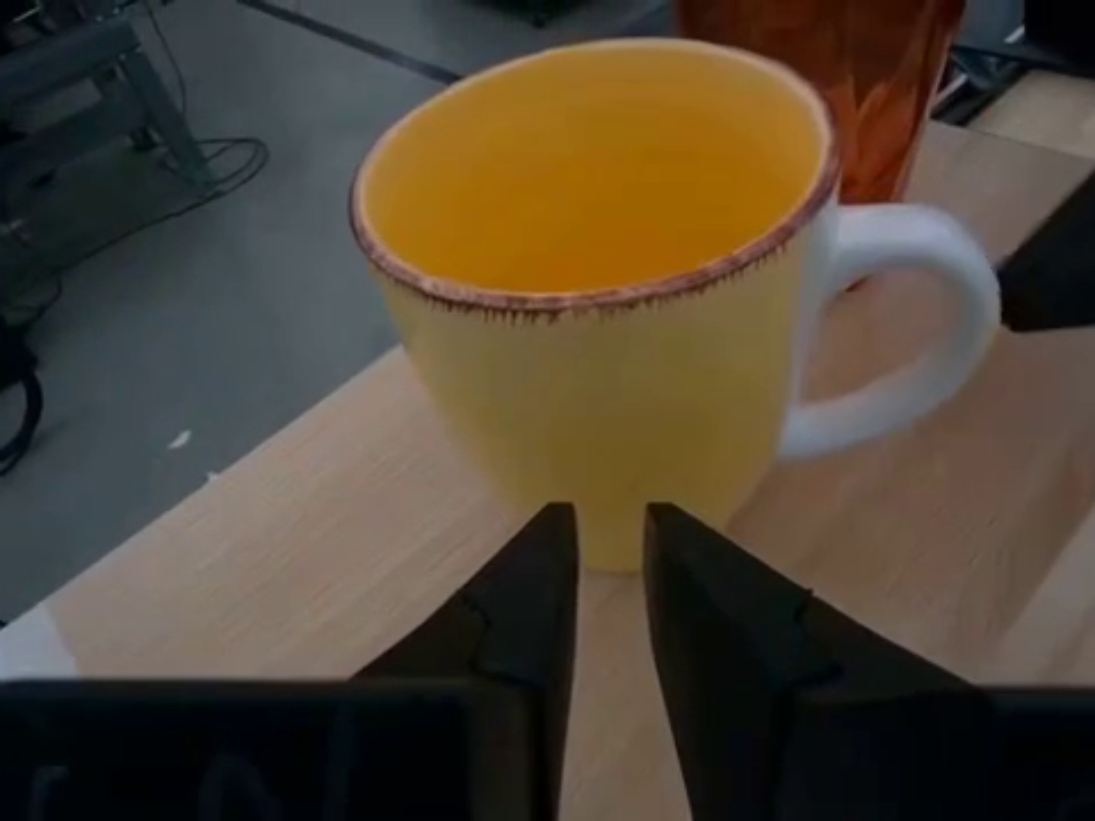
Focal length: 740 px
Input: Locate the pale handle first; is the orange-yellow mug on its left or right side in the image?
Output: Left
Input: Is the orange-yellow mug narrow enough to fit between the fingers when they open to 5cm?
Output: Nope
